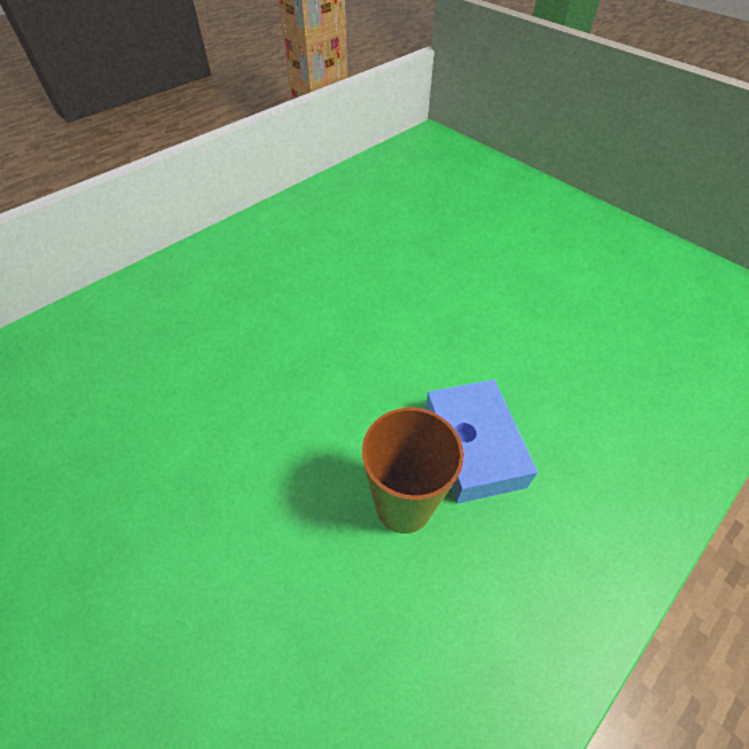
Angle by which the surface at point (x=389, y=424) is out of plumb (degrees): 7
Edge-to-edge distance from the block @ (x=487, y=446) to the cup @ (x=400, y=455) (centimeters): 1.9
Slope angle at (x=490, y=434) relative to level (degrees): 0
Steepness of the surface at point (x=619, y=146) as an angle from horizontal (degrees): 90
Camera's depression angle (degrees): 54
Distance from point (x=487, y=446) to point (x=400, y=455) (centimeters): 8.7
